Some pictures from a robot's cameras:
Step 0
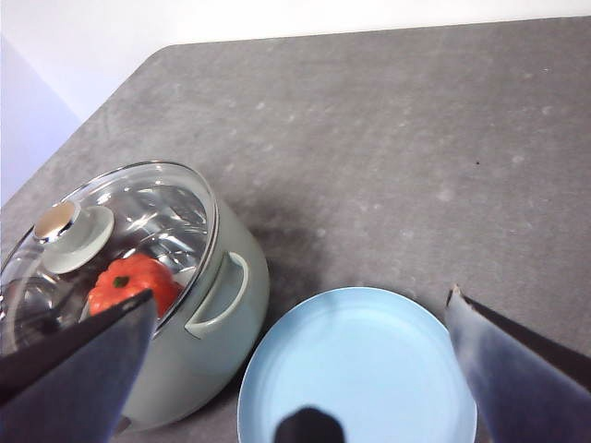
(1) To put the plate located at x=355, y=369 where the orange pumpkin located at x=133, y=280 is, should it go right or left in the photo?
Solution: left
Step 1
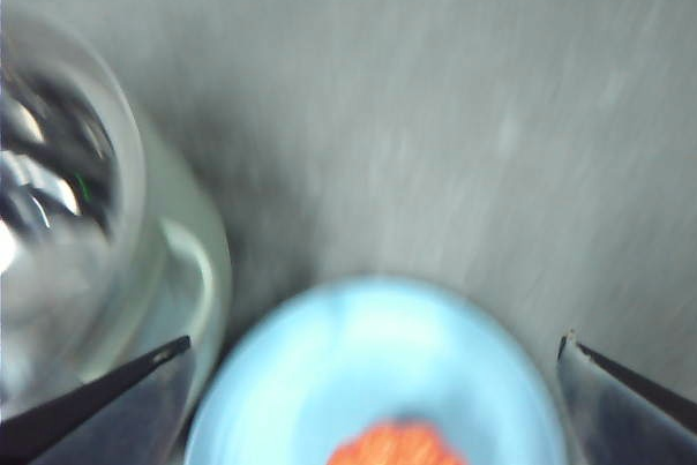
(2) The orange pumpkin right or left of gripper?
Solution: right
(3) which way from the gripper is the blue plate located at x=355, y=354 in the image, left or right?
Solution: left
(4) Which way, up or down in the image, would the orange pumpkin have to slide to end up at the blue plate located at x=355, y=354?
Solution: up
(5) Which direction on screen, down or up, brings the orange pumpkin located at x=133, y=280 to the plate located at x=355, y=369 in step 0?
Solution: down
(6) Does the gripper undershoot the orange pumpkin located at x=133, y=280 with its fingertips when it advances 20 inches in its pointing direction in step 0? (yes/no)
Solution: no
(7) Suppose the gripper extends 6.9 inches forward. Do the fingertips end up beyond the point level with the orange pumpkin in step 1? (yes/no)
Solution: yes
